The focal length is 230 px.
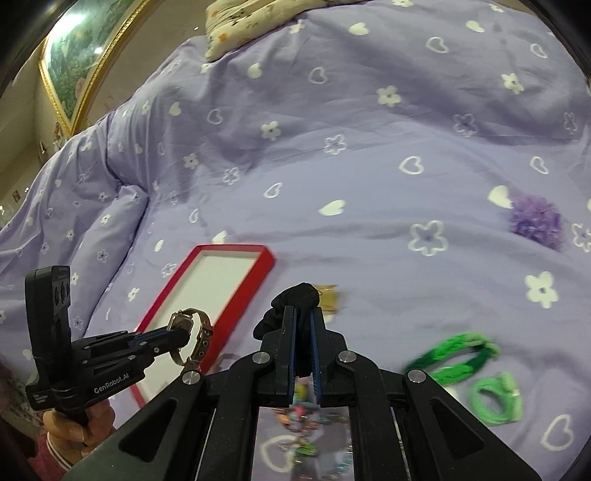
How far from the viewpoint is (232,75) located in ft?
1.23

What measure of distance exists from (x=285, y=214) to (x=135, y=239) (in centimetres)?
63.6

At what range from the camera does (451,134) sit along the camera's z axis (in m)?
0.28

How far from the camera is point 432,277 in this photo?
19.4 cm

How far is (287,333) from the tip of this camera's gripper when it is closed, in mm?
38

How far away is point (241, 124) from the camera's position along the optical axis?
42.2cm

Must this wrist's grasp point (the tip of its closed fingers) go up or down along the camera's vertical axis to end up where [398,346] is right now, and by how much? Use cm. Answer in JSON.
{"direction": "down", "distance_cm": 4.2}

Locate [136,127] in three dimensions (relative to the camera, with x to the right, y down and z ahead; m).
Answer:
(-0.507, -0.392, 0.485)

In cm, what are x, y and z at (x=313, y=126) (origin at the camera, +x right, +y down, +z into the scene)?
(2.5, -24.6, 39.2)

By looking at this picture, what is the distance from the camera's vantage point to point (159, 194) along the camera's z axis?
62.7cm

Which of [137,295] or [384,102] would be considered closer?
[384,102]

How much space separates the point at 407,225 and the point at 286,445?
0.831ft

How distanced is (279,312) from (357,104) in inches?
15.29

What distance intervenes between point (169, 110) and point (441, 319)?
67.9cm

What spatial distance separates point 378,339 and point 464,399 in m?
0.10

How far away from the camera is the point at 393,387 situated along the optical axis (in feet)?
0.20

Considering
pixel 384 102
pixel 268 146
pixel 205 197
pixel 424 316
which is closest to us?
pixel 424 316

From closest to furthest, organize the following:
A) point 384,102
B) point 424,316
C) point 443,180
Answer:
point 424,316 < point 443,180 < point 384,102

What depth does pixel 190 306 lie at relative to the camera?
0.34 metres

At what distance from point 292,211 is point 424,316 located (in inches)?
9.69

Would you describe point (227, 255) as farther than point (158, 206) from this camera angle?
No

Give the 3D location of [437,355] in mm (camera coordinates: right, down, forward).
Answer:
(104, 77, 139)

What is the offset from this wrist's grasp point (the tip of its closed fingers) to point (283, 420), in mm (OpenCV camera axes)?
(-16, 109, 30)

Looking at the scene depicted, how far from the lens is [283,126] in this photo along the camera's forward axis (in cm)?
40.8

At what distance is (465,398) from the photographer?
11.3 cm

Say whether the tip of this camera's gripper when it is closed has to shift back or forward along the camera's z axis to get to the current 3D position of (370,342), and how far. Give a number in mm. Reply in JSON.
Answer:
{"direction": "forward", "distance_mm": 55}

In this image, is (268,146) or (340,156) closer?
(340,156)
